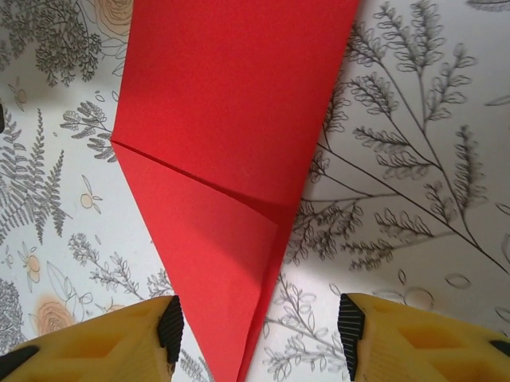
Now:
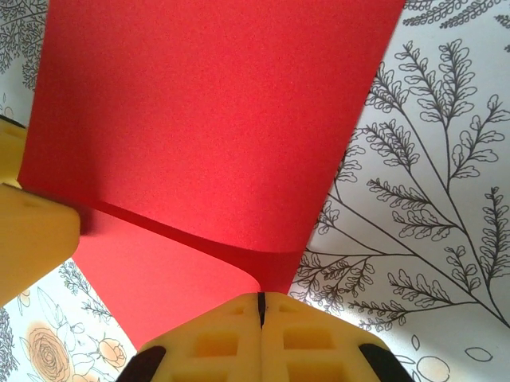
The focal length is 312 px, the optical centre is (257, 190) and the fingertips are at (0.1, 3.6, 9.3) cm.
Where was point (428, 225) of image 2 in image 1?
[408, 165]
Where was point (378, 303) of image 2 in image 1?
[367, 243]
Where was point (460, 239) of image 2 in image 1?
[436, 175]
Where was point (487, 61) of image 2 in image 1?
[452, 14]
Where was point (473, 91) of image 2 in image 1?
[442, 42]
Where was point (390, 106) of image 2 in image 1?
[371, 60]
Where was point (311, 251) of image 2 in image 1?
[305, 199]
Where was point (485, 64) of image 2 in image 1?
[451, 17]
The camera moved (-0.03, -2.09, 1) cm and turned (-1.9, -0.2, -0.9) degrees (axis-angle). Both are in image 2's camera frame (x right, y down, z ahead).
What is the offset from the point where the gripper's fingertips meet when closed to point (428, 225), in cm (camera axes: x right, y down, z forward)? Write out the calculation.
In image 1: (408, 165)
Lens distortion: small
With the camera's turn undone = (408, 165) rotated by (1.9, 0.2, 0.9) degrees = (410, 157)
Disparity in y = 157 - 225 = -68 px
Pixels from centre = 157 - 190 = -33 px
Depth = (focal length * move down - pixels from centre * move ahead) / disparity = (312 * (-2.09) - (-33) * 1) / (-68) = (-652.08 - (-33)) / (-68) = -619.08 / (-68) = 9.1 cm
Right of the camera = (x - centre x) * depth / focal length = (428 - 257) * 9.1 / 312 = 5.0 cm
Down from the camera = (y - centre y) * depth / focal length = (225 - 190) * 9.1 / 312 = 1.0 cm
Offset = (right, down, depth) - fingertips = (5.0, 1.0, 9.1) - (0.1, 3.6, 9.3) = (4.9, -2.6, -0.2) cm
Is that point where the fingertips would close? no
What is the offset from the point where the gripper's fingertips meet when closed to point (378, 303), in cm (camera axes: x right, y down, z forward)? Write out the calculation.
In image 1: (367, 243)
Lens distortion: small
With the camera's turn undone = (367, 243) rotated by (1.9, 0.2, 0.9) degrees = (367, 234)
Disparity in y = 234 - 303 = -69 px
Pixels from centre = 234 - 190 = 44 px
Depth = (focal length * move down - pixels from centre * move ahead) / disparity = (312 * (-2.09) - 44 * 1) / (-69) = (-652.08 - 44) / (-69) = -696.08 / (-69) = 10.1 cm
Right of the camera = (x - centre x) * depth / focal length = (378 - 257) * 10.1 / 312 = 3.9 cm
Down from the camera = (y - centre y) * depth / focal length = (303 - 190) * 10.1 / 312 = 3.7 cm
Offset = (right, down, depth) - fingertips = (3.9, 3.7, 10.1) - (0.1, 3.6, 9.3) = (3.8, 0.1, 0.8) cm
Is that point where the fingertips would close? maybe
